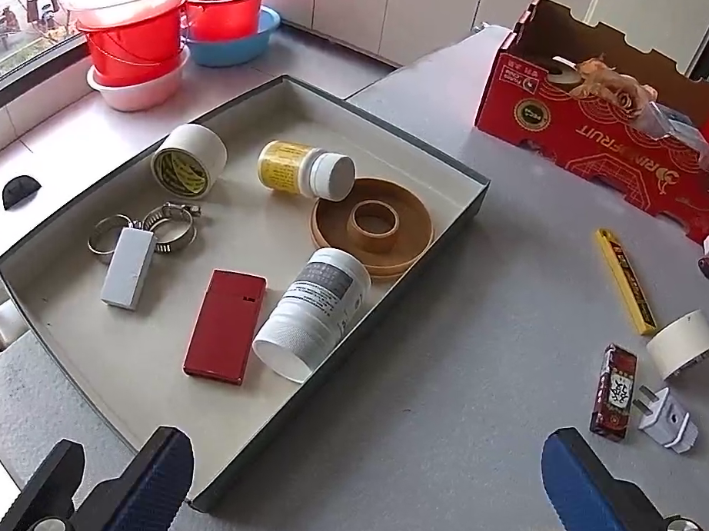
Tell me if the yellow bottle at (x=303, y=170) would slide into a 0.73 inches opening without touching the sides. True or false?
false

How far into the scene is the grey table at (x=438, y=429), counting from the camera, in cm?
25.8

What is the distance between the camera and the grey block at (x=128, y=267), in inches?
10.4

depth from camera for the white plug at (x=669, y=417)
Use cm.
25.8

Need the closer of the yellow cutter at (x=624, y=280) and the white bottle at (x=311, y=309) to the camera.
white bottle

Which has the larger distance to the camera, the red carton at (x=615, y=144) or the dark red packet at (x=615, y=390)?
red carton

